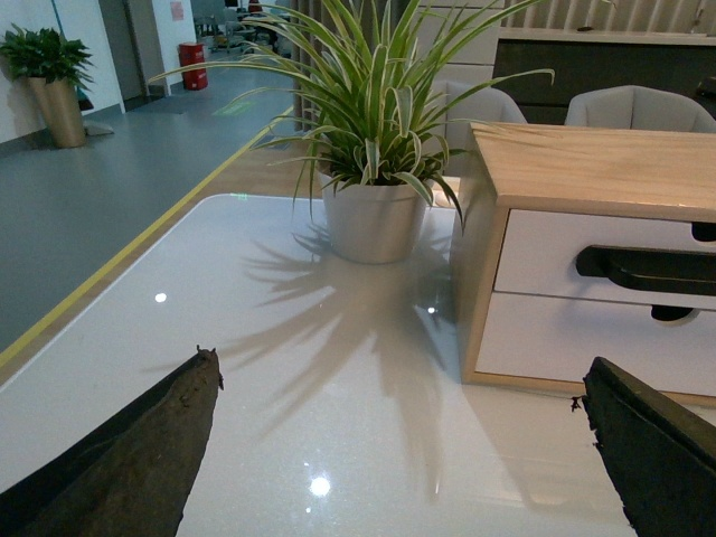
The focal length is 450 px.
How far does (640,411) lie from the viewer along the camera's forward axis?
8.1 cm

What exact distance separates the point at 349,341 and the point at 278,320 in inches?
3.85

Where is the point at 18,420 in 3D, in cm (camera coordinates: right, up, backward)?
(-32.4, -13.9, -42.2)

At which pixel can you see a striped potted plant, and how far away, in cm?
[375,123], 54.9 cm

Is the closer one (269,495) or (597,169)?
(269,495)

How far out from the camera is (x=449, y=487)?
369 mm

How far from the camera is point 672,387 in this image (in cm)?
43.5

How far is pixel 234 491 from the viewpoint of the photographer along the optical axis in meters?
0.362

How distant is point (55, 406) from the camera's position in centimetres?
43.6

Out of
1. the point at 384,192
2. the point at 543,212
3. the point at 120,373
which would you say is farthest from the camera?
the point at 384,192

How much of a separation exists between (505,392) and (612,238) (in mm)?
186

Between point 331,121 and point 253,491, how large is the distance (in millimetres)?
441

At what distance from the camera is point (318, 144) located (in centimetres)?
62.2

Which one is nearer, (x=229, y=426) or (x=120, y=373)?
(x=229, y=426)

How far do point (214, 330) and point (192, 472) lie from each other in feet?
1.548

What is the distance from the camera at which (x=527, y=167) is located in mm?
412

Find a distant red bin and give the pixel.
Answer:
(192, 65)

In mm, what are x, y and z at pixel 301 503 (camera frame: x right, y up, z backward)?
(-45, -183, -354)

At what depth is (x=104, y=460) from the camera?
0.066m
